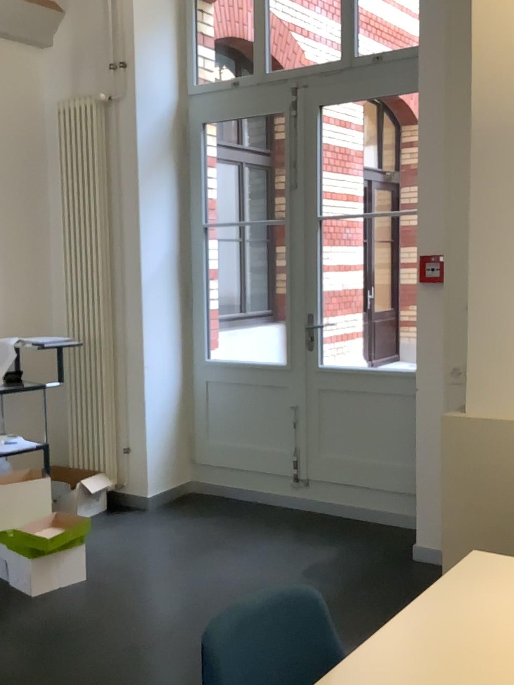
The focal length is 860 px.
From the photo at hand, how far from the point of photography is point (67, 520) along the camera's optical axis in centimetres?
430

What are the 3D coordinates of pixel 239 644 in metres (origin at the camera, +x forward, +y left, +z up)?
(1.64, 0.03, -0.58)

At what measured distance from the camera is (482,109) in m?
3.17

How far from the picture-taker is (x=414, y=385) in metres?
4.73

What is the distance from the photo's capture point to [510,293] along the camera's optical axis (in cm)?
316

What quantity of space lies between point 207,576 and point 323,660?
98.9 inches

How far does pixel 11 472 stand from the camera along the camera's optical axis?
14.5ft

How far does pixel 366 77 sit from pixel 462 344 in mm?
1938

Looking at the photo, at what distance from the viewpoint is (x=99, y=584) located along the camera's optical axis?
4148 millimetres

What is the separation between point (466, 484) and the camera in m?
3.27

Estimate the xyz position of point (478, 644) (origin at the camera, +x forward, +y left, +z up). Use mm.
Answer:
(1841, -466, -637)

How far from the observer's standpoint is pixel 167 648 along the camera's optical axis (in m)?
3.44

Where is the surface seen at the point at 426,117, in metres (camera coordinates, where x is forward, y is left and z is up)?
(3.71, -0.72, 0.96)

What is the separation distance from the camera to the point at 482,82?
3.16 metres
